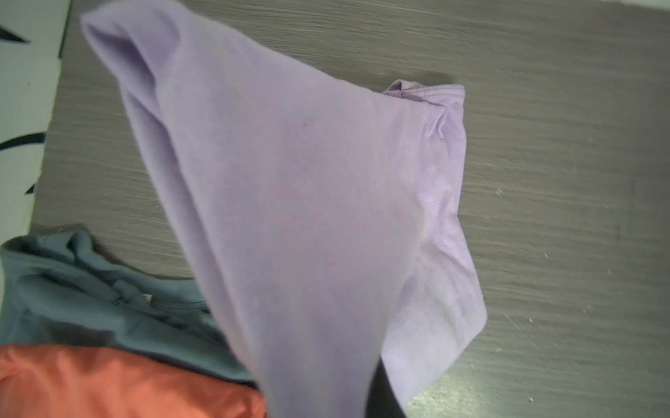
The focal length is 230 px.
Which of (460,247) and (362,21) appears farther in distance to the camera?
(362,21)

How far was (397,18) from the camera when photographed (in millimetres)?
252

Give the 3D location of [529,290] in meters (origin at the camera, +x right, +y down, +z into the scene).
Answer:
(0.188, 0.085, 0.236)

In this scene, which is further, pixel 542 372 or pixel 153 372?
pixel 542 372

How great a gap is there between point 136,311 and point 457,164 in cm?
32.5

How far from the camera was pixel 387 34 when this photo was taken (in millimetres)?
250

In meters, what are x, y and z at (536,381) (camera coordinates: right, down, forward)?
(0.191, 0.169, 0.231)

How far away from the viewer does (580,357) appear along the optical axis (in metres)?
0.233

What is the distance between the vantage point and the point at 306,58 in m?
0.248

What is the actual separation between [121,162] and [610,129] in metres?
0.512

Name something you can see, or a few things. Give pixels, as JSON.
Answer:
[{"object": "purple cloth", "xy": [290, 217]}]

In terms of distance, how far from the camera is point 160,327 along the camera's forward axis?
0.673 ft

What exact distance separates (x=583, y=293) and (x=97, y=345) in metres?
0.452

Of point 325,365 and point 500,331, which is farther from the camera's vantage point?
point 500,331

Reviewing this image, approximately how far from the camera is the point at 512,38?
0.252 meters

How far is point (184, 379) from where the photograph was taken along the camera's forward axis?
0.605ft

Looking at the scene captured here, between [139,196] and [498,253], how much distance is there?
1.212 feet

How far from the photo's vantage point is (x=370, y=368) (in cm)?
6.8
